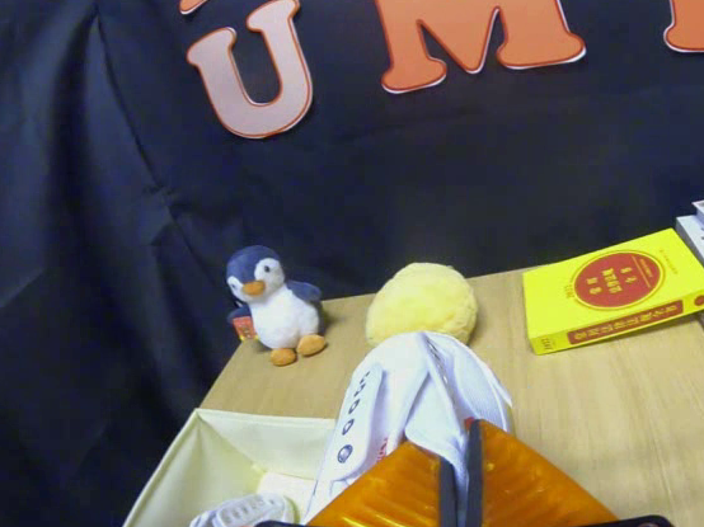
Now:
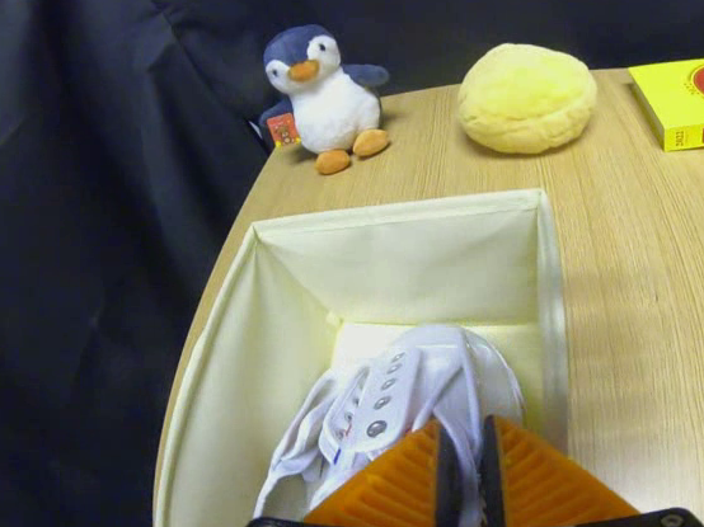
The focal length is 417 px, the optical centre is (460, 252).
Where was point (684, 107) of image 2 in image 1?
[554, 314]
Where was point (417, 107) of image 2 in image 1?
[353, 312]
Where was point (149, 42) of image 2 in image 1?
[151, 217]
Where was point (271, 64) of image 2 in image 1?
[230, 279]
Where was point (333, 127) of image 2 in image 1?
[280, 332]
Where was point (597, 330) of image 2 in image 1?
hidden
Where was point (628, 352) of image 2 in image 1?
out of view
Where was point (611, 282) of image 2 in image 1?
hidden
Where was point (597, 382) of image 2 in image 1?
out of view
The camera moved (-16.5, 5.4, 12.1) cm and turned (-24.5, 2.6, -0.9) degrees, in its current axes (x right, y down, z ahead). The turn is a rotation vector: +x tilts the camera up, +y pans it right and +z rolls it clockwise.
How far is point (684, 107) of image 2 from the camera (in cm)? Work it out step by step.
Same point in image 1: (554, 314)
Lens distortion: too large to triangulate
Depth by eye: about 41.5 cm
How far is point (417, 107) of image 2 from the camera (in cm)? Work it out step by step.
Same point in image 1: (353, 312)
Lens distortion: too large to triangulate
Depth by eye: about 59.3 cm
